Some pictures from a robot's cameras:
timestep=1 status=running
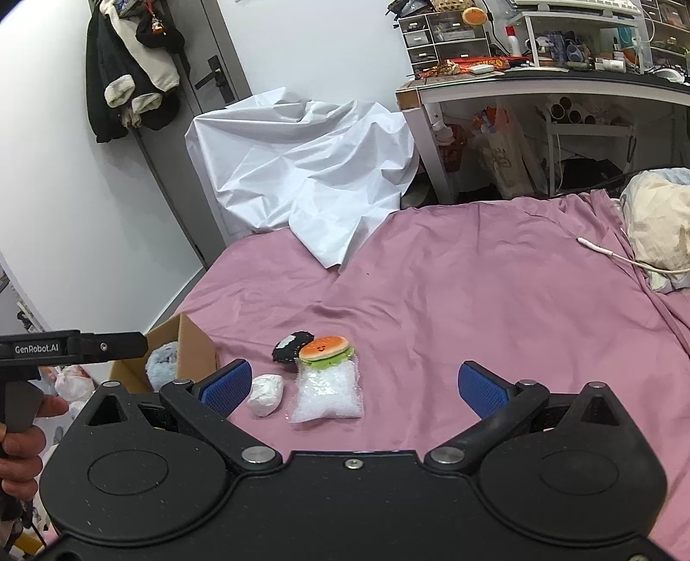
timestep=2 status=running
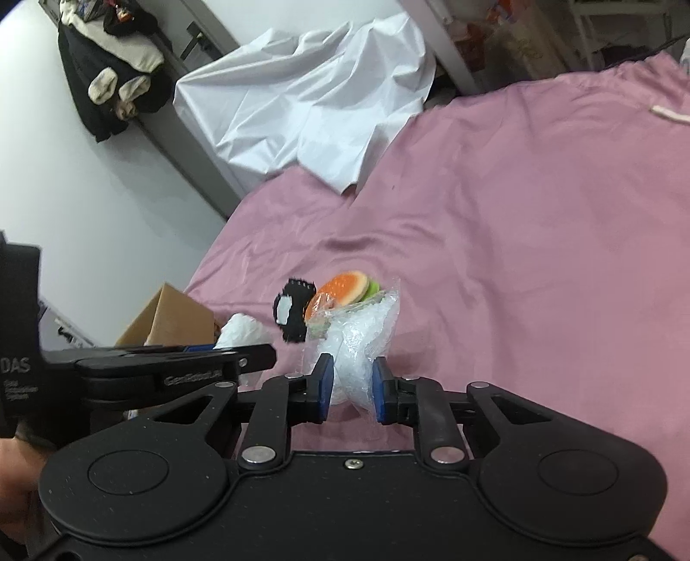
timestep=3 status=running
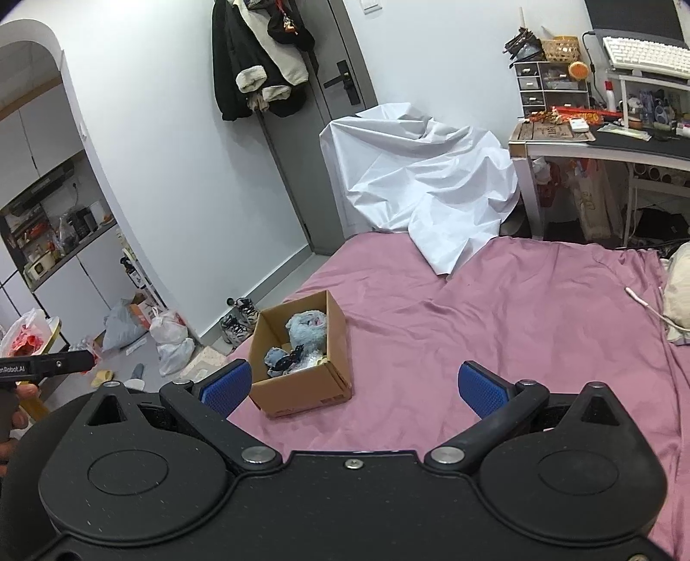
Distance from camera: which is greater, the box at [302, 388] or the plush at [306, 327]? plush
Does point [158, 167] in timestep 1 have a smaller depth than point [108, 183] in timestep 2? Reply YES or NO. NO
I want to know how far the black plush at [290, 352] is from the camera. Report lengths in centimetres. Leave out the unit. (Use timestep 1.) 36.7
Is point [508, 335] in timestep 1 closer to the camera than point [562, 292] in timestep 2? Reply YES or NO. NO
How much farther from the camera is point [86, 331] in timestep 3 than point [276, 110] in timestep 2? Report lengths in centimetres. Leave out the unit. 120.0
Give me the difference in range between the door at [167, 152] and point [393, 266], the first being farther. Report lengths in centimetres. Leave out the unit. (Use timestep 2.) 106.2
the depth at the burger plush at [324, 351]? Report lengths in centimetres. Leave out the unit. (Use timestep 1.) 34.4
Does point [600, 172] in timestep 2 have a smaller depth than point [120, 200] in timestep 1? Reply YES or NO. YES
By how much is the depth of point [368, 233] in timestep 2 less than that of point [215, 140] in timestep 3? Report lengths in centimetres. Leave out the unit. 111.4
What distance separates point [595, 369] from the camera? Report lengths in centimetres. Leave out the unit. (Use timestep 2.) 12.6
